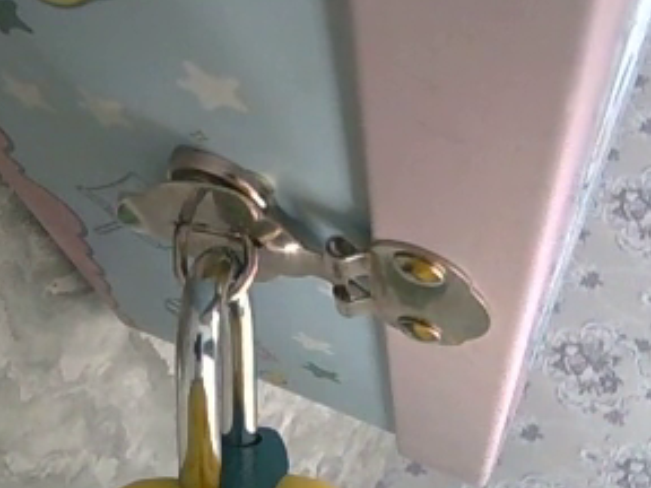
What's the z-distance of the spot at (579, 263) from the camera in meters?
=> roughly 0.650 metres
Figure out whether the spot at (93, 326) or the spot at (618, 432) is nearer the camera.
=> the spot at (93, 326)
How much distance separates the camera from the spot at (195, 308) in meters?
=> roughly 0.092 metres
Depth difference? the spot at (37, 358) vs. the spot at (401, 157). Answer in meters.
=> roughly 0.097 metres
